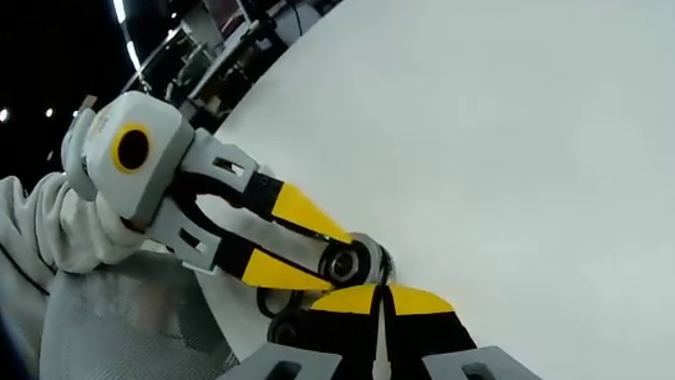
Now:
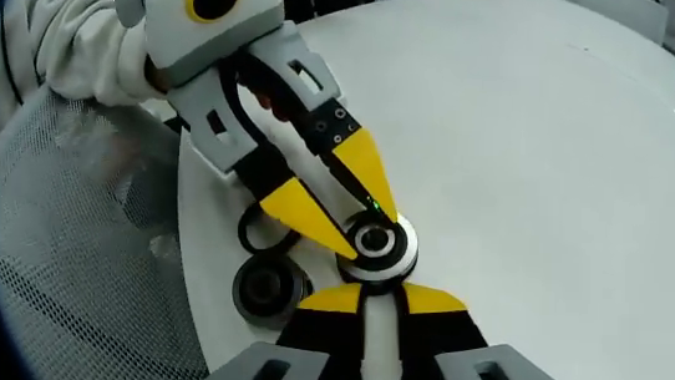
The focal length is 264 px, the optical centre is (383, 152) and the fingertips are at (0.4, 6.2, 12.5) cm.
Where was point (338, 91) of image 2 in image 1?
[256, 164]
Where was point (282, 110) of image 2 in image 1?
[232, 200]
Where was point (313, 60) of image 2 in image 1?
[228, 150]
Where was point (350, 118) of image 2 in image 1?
[273, 181]
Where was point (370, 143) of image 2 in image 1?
[296, 192]
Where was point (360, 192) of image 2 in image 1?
[311, 233]
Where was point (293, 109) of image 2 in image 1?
[234, 196]
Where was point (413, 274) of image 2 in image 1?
[393, 274]
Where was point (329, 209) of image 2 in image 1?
[296, 259]
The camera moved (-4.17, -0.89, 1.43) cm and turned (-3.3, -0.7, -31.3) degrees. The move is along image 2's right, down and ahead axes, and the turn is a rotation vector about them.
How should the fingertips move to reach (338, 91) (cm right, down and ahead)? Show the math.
Match in image 1: (256, 164)
Lens distortion: too large to triangulate
Depth by eye ≈ 13.3 cm
Right of the camera = (x − centre x) × depth ÷ focal length = (338 − 383) × 13.3 ÷ 264 = -2.3 cm
Down from the camera = (y − centre y) × depth ÷ focal length = (91 − 152) × 13.3 ÷ 264 = -3.1 cm
Offset = (right, down, depth) − fingertips = (-2.3, -3.1, 13.3) − (0.4, 6.2, 12.5) = (-2.7, -9.3, 0.8) cm
Between the fingers? no
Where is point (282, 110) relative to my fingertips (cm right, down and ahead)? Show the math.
Match in image 1: (232, 200)
Lens distortion: too large to triangulate
Depth by eye ≈ 14.5 cm
Right of the camera ≈ -5.9 cm
Down from the camera ≈ -2.5 cm
Offset = (right, down, depth) − fingertips = (-5.9, -2.5, 14.5) − (0.4, 6.2, 12.5) = (-6.3, -8.7, 2.0) cm
Between the fingers? no
